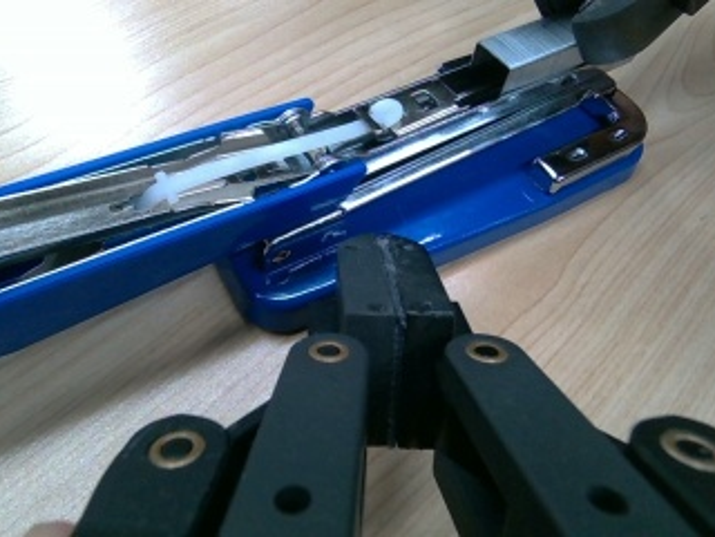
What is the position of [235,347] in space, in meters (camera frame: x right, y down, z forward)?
(-0.028, 0.018, 0.111)

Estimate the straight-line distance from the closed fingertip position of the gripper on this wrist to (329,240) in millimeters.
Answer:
13

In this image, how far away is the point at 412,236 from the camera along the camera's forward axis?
12.3 centimetres

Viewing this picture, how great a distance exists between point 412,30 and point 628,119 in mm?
87

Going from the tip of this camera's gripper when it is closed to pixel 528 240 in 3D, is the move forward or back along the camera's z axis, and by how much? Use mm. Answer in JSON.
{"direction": "forward", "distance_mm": 28}

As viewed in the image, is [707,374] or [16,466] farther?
[707,374]

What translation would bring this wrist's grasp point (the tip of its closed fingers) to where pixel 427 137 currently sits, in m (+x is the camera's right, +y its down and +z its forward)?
(0.013, -0.033, 0.003)

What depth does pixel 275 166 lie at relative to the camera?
0.325 feet

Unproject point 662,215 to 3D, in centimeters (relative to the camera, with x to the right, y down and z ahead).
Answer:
(9.2, -1.6, 15.2)

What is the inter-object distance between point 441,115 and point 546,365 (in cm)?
6.5

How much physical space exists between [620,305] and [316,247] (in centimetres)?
8.3

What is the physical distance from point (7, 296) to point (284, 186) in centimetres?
5.2

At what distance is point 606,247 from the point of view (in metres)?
0.142

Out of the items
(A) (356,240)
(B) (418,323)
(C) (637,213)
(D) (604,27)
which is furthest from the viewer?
(C) (637,213)

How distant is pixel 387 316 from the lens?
0.071 m

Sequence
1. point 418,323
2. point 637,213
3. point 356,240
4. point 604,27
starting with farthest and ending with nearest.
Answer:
point 637,213
point 604,27
point 356,240
point 418,323

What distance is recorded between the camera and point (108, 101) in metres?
0.148

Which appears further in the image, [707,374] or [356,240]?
[707,374]

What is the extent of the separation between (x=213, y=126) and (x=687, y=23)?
0.720 feet

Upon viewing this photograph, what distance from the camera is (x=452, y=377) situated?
63 millimetres

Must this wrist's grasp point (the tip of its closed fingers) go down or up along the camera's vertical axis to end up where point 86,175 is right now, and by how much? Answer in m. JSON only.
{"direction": "up", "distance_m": 0.020}

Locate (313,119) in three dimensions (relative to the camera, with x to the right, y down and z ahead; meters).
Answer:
(-0.010, -0.034, 0.109)

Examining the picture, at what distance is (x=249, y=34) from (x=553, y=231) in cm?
12.6

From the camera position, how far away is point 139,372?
0.343 feet

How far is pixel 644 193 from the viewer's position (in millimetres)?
156

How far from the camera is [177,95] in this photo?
0.154 m

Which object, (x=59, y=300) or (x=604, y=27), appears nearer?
(x=59, y=300)
